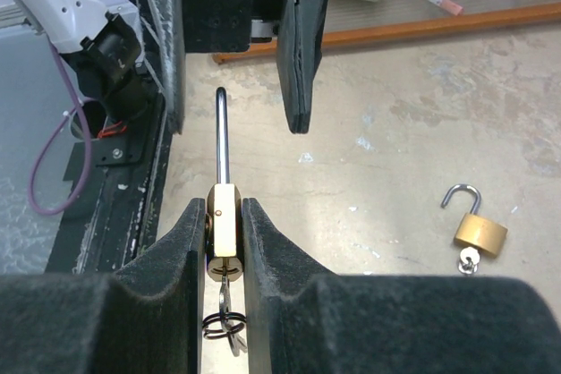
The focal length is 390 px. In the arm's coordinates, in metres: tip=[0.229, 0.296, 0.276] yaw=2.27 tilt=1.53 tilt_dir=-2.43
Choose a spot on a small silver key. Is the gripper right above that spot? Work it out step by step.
Small silver key: pixel (468, 255)
Where the gripper would land: (224, 205)
Error right in the picture ≈ 0.166 m
Error up in the picture ≈ 0.070 m, ignoring height (the point only appears below the landing spot because of the viewpoint)
Picture right, in the arm's axes = (cos(yaw), sin(yaw)) = (cos(2.27), sin(2.27)) = (-0.644, 0.765)
Picture up, in the arm's axes = (-sin(yaw), cos(yaw)) = (-0.765, -0.644)
Move = error right × picture right + error up × picture up = 0.166 × (-0.644, 0.765) + 0.070 × (-0.765, -0.644) = (-0.160, 0.082) m
New position = tip + move = (0.229, 0.296) + (-0.160, 0.082) = (0.069, 0.378) m
Distance to move = √((-0.160)² + 0.082²) = 0.180 m
Lined up (within 0.02 m)? 0.180 ≥ 0.02, so no
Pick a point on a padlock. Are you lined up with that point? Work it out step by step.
Padlock: pixel (481, 234)
Where the gripper would land: (224, 205)
Error right in the picture ≈ 0.180 m
Error up in the picture ≈ 0.084 m, ignoring height (the point only appears below the landing spot because of the viewpoint)
Picture right, in the arm's axes = (cos(yaw), sin(yaw)) = (cos(2.27), sin(2.27)) = (-0.644, 0.765)
Picture up, in the arm's axes = (-sin(yaw), cos(yaw)) = (-0.765, -0.644)
Move = error right × picture right + error up × picture up = 0.180 × (-0.644, 0.765) + 0.084 × (-0.765, -0.644) = (-0.180, 0.084) m
New position = tip + move = (0.229, 0.296) + (-0.180, 0.084) = (0.049, 0.380) m
Distance to move = √((-0.180)² + 0.084²) = 0.199 m
Lined up (within 0.02 m)? 0.199 ≥ 0.02, so no
